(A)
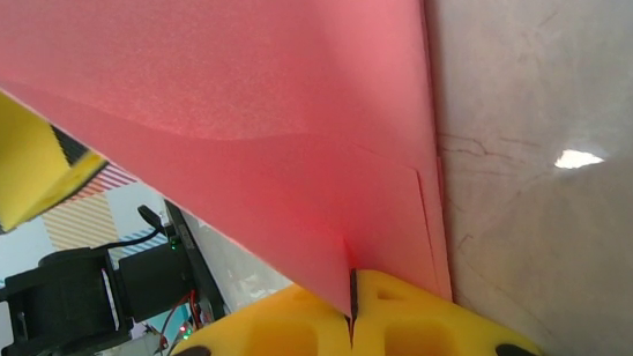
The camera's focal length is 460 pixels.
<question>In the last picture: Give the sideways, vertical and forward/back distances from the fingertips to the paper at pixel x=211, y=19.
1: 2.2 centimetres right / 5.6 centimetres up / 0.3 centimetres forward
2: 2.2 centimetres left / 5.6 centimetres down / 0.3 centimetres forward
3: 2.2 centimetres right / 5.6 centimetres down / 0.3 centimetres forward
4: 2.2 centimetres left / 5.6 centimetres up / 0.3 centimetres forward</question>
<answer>4: 2.2 centimetres left / 5.6 centimetres up / 0.3 centimetres forward</answer>
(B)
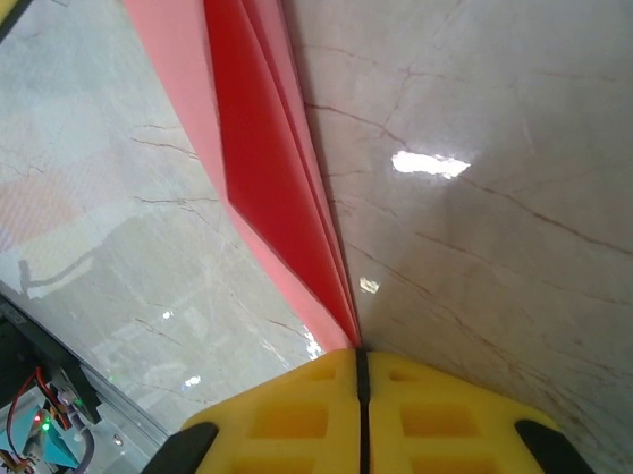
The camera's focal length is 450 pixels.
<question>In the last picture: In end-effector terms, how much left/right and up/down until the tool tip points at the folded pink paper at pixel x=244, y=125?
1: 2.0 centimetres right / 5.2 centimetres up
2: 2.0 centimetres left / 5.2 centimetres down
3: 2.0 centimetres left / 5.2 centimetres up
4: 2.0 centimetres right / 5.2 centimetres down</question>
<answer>3: 2.0 centimetres left / 5.2 centimetres up</answer>
